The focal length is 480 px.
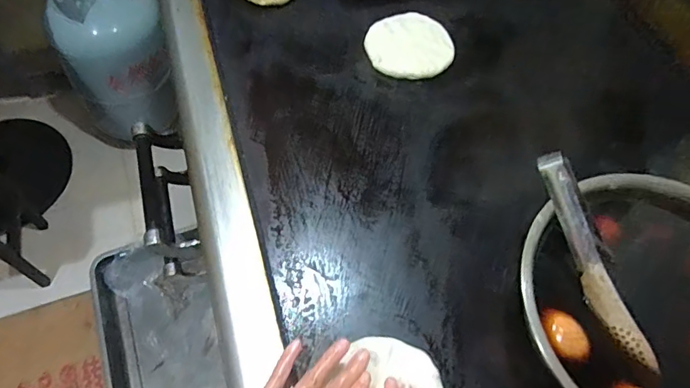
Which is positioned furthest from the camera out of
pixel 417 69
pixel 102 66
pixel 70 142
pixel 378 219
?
pixel 70 142

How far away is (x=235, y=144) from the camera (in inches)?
23.68

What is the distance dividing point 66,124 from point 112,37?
45.4cm

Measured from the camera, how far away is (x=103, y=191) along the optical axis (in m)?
1.49

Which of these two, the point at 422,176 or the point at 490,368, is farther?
the point at 422,176

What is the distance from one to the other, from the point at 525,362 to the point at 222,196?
14.66 inches

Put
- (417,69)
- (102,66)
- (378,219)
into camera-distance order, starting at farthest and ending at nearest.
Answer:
(102,66) > (417,69) > (378,219)

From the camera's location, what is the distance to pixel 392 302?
20.94 inches

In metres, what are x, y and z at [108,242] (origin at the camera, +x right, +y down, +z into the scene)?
(-0.759, 0.154, 1.476)

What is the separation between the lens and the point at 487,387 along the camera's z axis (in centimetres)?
50.2

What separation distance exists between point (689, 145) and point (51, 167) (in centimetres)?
166.2

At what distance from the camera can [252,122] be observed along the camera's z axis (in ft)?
2.04

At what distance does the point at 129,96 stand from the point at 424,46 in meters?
1.06

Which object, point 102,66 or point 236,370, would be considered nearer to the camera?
point 236,370

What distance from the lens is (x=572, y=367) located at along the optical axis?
1.500ft

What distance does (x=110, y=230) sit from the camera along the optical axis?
4.845 feet

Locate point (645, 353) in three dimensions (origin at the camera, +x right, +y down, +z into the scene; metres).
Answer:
(0.264, 0.140, 0.456)

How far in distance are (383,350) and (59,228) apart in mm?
1347

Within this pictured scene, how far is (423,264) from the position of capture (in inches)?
21.88

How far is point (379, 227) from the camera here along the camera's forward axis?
22.52 inches

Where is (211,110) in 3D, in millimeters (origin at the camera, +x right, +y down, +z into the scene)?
(-177, -111, 617)

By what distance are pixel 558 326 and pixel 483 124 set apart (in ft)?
0.94

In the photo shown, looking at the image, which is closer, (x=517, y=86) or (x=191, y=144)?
(x=191, y=144)
